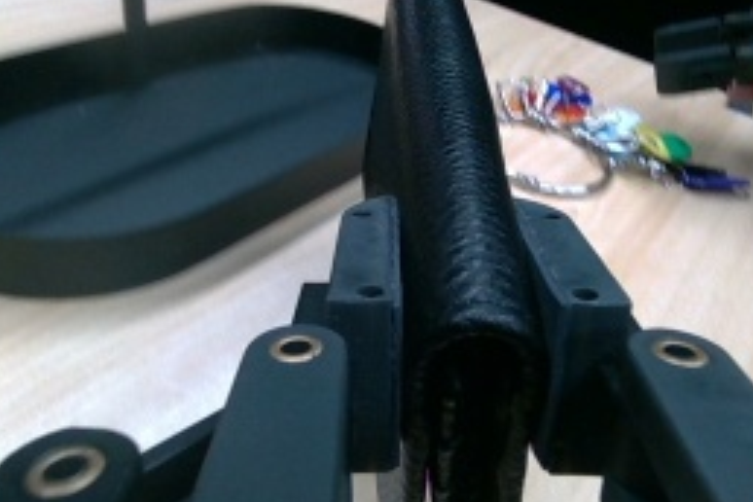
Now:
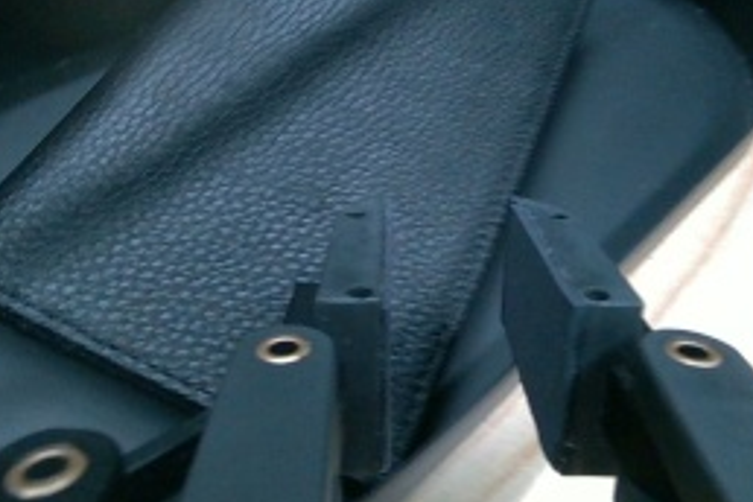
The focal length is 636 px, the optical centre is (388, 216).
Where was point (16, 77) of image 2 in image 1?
[12, 109]
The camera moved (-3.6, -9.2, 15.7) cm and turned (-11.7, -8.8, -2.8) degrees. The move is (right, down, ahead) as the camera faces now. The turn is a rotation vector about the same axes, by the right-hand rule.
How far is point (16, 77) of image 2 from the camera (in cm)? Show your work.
Same point in image 1: (12, 109)
Lens distortion: small
With the camera's turn undone = (12, 109) rotated by (11.7, 8.8, 2.8) degrees = (125, -34)
Shift in y = -34 - 77 = -111 px
Pixels from centre = -34 - 216 = -250 px
Depth = (focal length · move down - pixels from centre · move ahead) / shift = (636 · (-9.2) - (-250) · 15.7) / (-111) = (-5851.2 - (-3925)) / (-111) = -1926.2 / (-111) = 17.4 cm
